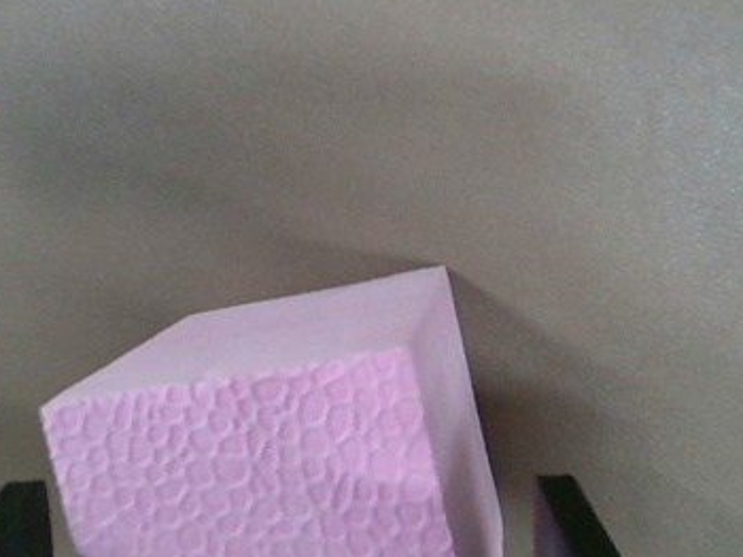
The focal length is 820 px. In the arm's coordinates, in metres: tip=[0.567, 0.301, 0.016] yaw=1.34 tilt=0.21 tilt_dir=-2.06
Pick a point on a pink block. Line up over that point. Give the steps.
Pink block: pixel (281, 517)
Where the gripper would land: (295, 489)
Offset right in the image ≈ 0.010 m
Offset up in the image ≈ 0.016 m, ignoring height (the point only appears below the landing spot because of the viewpoint)
Image right, in the arm's axes = (cos(yaw), sin(yaw)) = (cos(1.34), sin(1.34)) = (0.229, 0.973)
Image up, in the arm's axes = (-sin(yaw), cos(yaw)) = (-0.973, 0.229)
Move = offset right · image right + offset up · image up = 0.010 · (0.229, 0.973) + 0.016 · (-0.973, 0.229) = (-0.013, 0.013) m
Goal = tip + move = (0.567, 0.301) + (-0.013, 0.013) = (0.554, 0.314) m
Distance to move = √((-0.013)² + 0.013²) = 0.018 m
Lined up already (within 0.02 m)? 0.018 < 0.02, so yes
